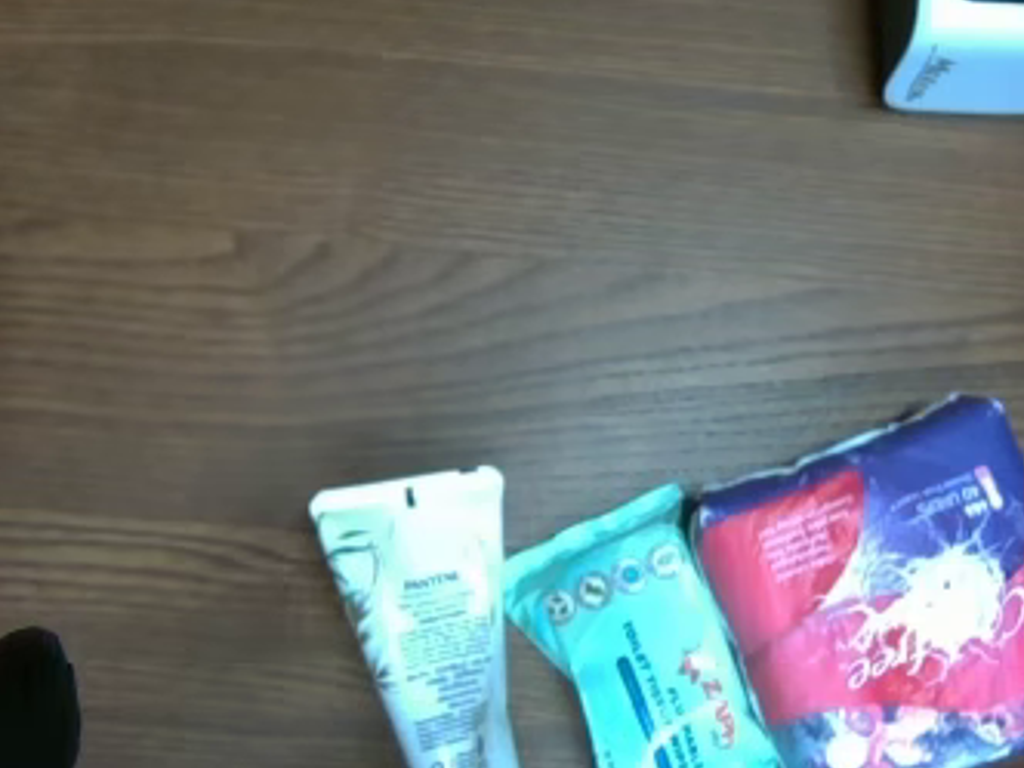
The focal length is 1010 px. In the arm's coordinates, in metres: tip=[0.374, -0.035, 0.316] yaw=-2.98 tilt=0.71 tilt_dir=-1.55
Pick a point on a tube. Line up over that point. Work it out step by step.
Tube: pixel (411, 532)
Where the gripper would land: (484, 604)
Offset right in the image ≈ -0.028 m
Offset up in the image ≈ 0.027 m
Image right, in the arm's axes = (cos(yaw), sin(yaw)) = (cos(-2.98), sin(-2.98)) = (-0.987, -0.161)
Image up, in the arm's axes = (-sin(yaw), cos(yaw)) = (0.161, -0.987)
Move = offset right × image right + offset up × image up = -0.028 × (-0.987, -0.161) + 0.027 × (0.161, -0.987) = (0.032, -0.022) m
New position = tip + move = (0.374, -0.035) + (0.032, -0.022) = (0.406, -0.057) m
Length of the move = √(0.032² + (-0.022)²) = 0.039 m
Already lined up (within 0.02 m)? 0.039 ≥ 0.02, so no
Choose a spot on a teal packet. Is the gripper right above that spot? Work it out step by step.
Teal packet: pixel (612, 602)
Where the gripper would land: (484, 604)
Offset right in the image ≈ 0.050 m
Offset up in the image ≈ 0.001 m
Image right, in the arm's axes = (cos(yaw), sin(yaw)) = (cos(-2.98), sin(-2.98)) = (-0.987, -0.161)
Image up, in the arm's axes = (-sin(yaw), cos(yaw)) = (0.161, -0.987)
Move = offset right × image right + offset up × image up = 0.050 × (-0.987, -0.161) + 0.001 × (0.161, -0.987) = (-0.049, -0.009) m
New position = tip + move = (0.374, -0.035) + (-0.049, -0.009) = (0.325, -0.044) m
Length of the move = √((-0.049)² + (-0.009)²) = 0.050 m
Lined up (within 0.02 m)? 0.050 ≥ 0.02, so no
